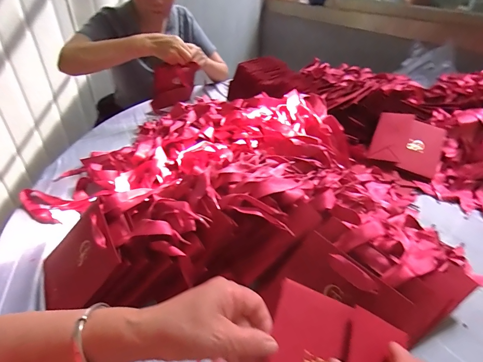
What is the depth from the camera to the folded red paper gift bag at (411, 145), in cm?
66.6
